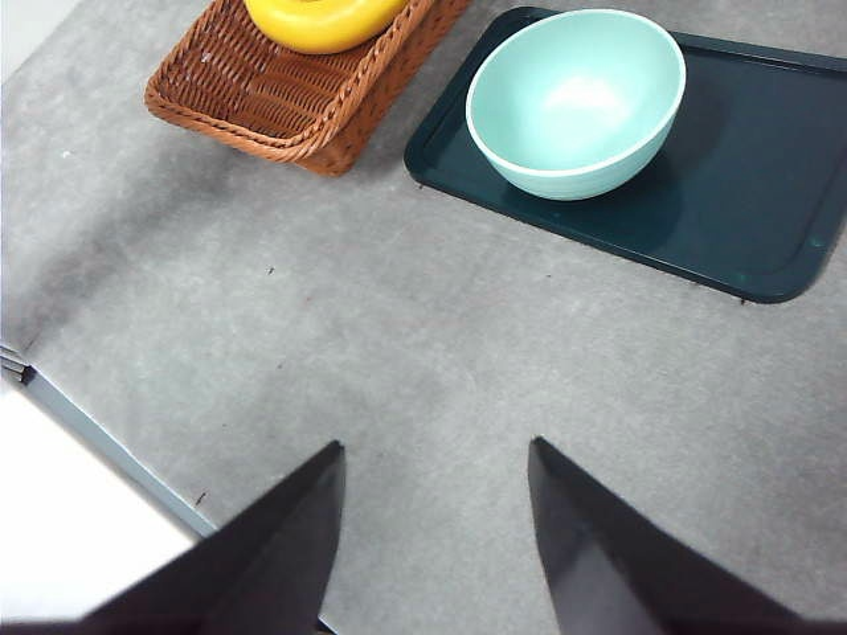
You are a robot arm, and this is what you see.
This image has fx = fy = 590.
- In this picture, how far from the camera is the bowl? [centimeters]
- 38.4 cm
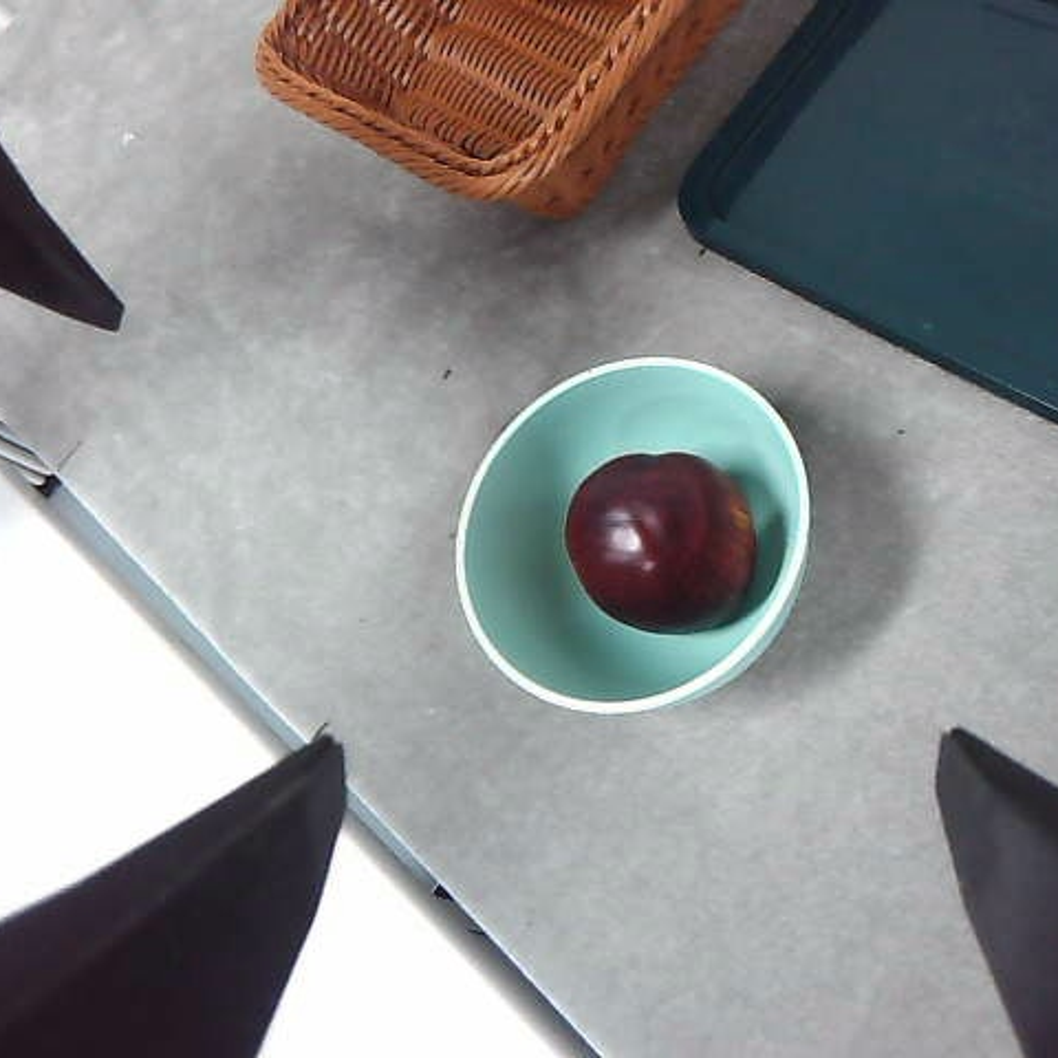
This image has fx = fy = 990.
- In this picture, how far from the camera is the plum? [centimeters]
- 30.4 cm
